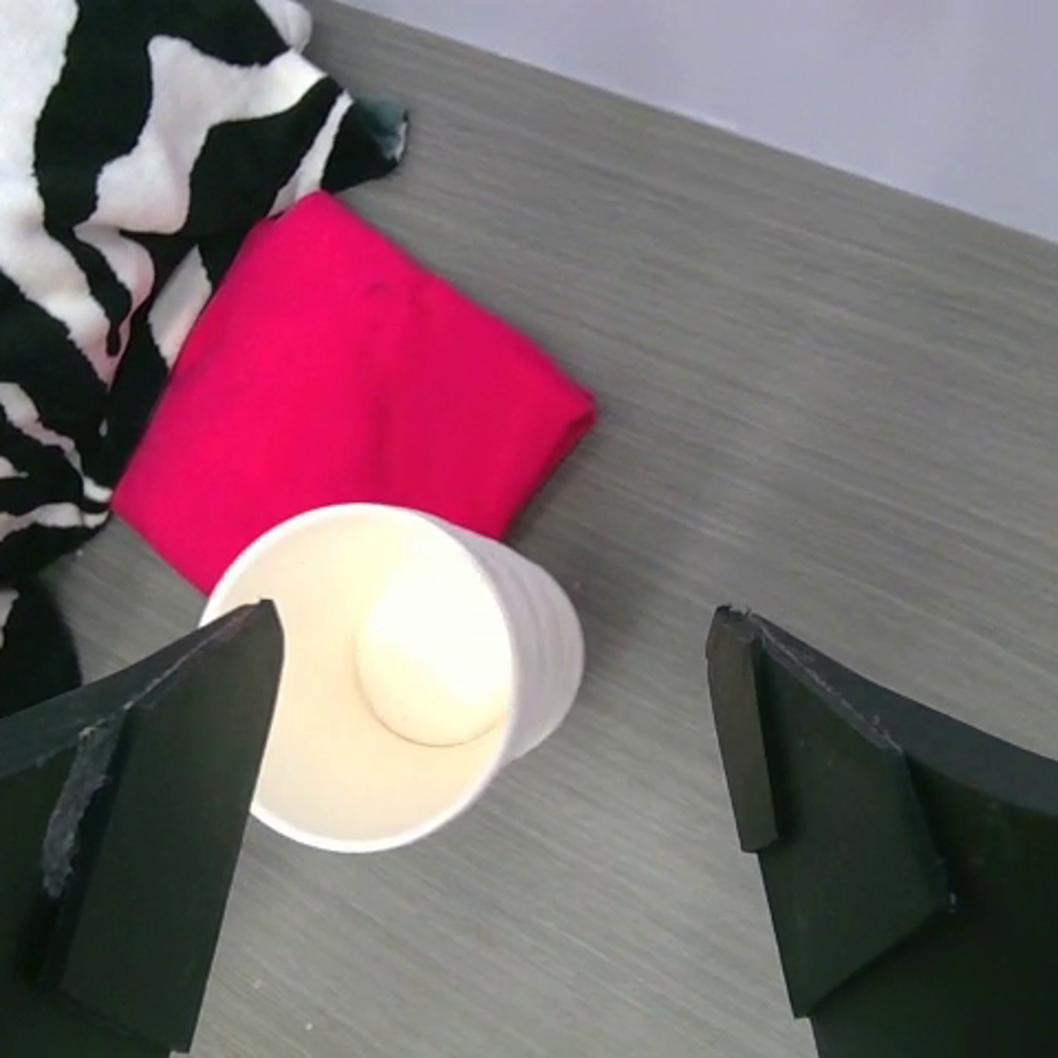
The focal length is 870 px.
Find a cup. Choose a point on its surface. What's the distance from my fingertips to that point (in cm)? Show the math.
Where the fingertips would meet: at (494, 632), depth ≈ 14.9 cm
Cup: at (435, 644), depth ≈ 23.8 cm
Forward = object depth − fingertip depth = 23.8 − 14.9 = 8.9 cm
Right of the fingertips ≈ -1.8 cm
Down from the fingertips ≈ 1.4 cm
Straight-line distance = √(forward² + right² + down²) = √(8.9² + (-1.8)² + 1.4²) = 9.2 cm
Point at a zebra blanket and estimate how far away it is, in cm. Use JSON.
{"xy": [38, 177], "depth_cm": 41.2}
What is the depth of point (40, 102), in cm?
41.8
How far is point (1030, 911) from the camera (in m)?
0.061
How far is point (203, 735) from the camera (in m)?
0.116
